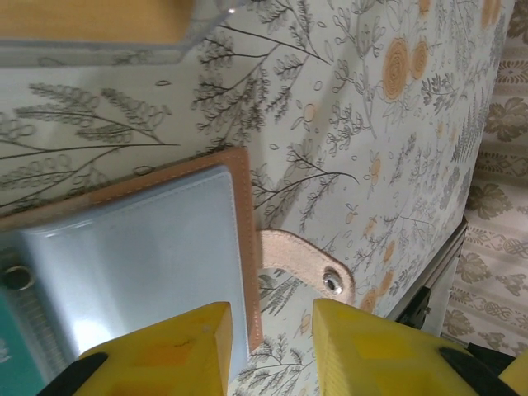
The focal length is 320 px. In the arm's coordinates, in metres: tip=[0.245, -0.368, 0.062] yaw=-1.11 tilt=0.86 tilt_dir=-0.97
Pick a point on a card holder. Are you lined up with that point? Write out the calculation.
Card holder: at (148, 239)
Where the gripper would land if it went straight down: (198, 272)
Error right in the picture ≈ -0.016 m
Error up in the picture ≈ 0.020 m
Picture right, in the arm's axes = (cos(yaw), sin(yaw)) = (cos(-1.11), sin(-1.11)) = (0.445, -0.896)
Picture up, in the arm's axes = (-sin(yaw), cos(yaw)) = (0.896, 0.445)
Move = error right × picture right + error up × picture up = -0.016 × (0.445, -0.896) + 0.020 × (0.896, 0.445) = (0.011, 0.023) m
New position = tip + move = (0.245, -0.368) + (0.011, 0.023) = (0.256, -0.345) m
Distance to move = √(0.011² + 0.023²) = 0.025 m
Lined up (within 0.02 m)? 0.025 ≥ 0.02, so no
